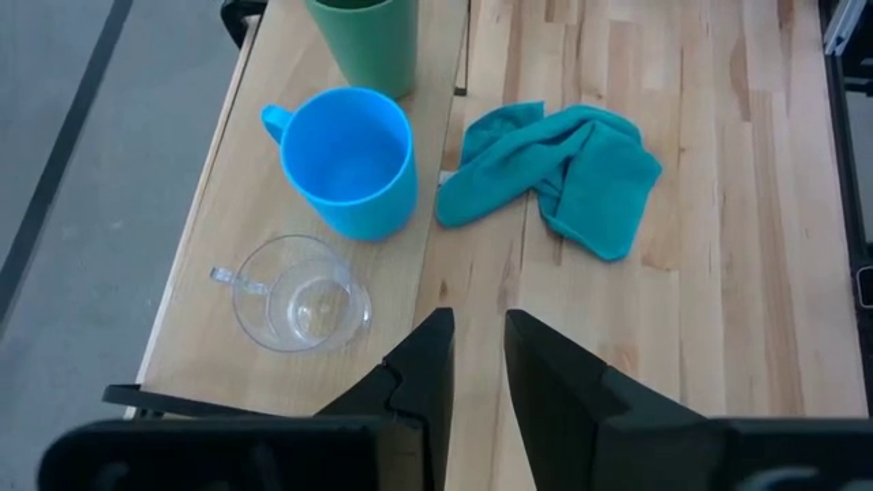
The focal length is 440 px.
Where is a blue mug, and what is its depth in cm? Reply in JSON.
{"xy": [348, 157], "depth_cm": 34.9}
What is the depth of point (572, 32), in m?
0.60
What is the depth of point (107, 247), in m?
1.42
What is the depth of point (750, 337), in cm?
49.3
